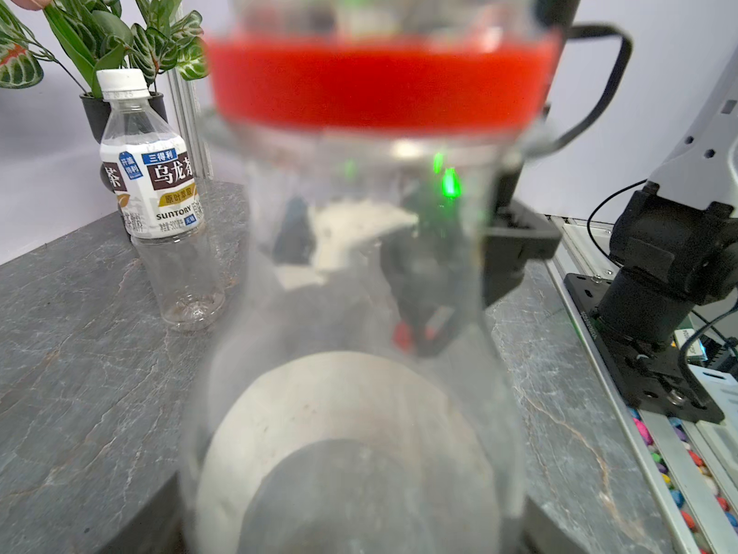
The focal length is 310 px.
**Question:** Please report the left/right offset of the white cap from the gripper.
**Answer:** 5.8 in to the left

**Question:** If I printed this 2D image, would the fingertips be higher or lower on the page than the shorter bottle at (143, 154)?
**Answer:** lower

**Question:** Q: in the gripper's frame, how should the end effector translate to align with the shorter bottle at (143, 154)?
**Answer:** 5.5 in to the left, then 2.3 in up

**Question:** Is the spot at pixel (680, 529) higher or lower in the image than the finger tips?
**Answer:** lower

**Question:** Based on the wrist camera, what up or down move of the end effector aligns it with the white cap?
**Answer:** 4.0 in up

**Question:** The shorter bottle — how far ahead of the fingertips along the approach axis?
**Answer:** 7.1 in

